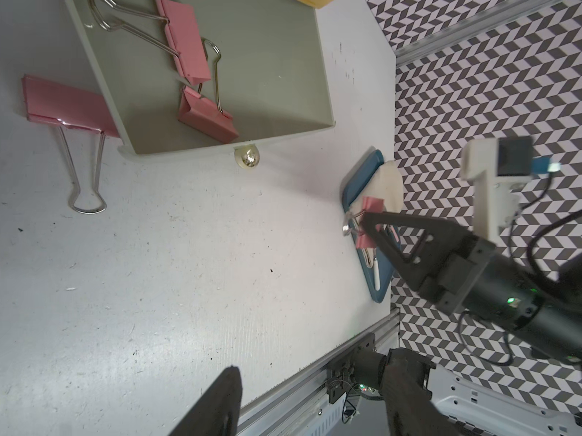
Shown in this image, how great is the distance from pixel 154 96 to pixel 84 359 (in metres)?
0.207

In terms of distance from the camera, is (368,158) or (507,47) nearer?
(368,158)

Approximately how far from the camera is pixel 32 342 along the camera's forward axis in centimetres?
16.7

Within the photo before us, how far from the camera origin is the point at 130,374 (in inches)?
8.14

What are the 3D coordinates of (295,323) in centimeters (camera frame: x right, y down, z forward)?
(0.8, 15.7, 37.5)

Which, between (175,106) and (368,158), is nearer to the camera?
(175,106)

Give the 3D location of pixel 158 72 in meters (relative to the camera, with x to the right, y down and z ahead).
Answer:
(-0.114, -0.117, 0.223)

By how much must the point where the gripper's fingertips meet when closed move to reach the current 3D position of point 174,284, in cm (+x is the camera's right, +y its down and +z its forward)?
(-11.6, 0.6, 14.7)

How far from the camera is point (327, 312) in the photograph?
0.445 meters

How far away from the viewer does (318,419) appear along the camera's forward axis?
408 mm

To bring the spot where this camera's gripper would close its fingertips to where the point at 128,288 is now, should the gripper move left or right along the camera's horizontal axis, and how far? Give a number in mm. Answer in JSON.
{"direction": "left", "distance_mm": 141}

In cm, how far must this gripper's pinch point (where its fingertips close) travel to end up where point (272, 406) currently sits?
31.1

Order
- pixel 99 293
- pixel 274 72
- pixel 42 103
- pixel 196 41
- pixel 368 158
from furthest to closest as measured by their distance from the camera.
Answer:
1. pixel 368 158
2. pixel 274 72
3. pixel 196 41
4. pixel 99 293
5. pixel 42 103

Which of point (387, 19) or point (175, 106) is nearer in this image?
point (175, 106)

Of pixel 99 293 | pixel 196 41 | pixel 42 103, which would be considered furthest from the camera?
pixel 196 41

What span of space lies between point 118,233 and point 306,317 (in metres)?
0.293

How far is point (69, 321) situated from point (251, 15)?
0.945ft

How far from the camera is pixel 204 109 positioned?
9.18 inches

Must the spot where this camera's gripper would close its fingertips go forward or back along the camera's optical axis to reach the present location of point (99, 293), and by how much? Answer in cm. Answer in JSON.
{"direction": "forward", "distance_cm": 10.3}

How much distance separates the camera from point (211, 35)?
0.785 feet

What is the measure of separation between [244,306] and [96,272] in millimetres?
158

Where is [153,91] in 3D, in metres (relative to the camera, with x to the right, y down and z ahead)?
(-0.118, -0.102, 0.223)

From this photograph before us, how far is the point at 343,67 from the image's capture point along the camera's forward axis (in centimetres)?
50.4

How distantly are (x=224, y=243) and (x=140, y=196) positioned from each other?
96 millimetres

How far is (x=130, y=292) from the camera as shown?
21.0cm

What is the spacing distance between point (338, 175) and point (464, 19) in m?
0.546

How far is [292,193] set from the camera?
379 mm
